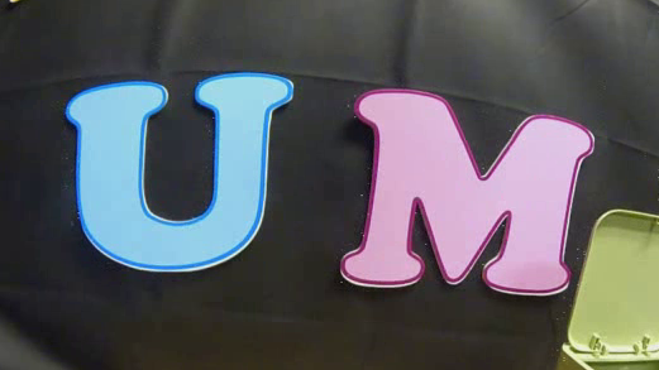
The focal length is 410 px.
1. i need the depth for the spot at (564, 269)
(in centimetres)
53.0 centimetres
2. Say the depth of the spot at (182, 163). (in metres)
0.515 metres
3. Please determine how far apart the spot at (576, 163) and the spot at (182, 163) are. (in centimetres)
55.9 centimetres
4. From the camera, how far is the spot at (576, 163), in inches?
21.2 inches
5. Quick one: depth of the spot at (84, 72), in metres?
0.522 metres
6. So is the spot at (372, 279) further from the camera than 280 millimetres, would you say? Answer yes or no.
Yes
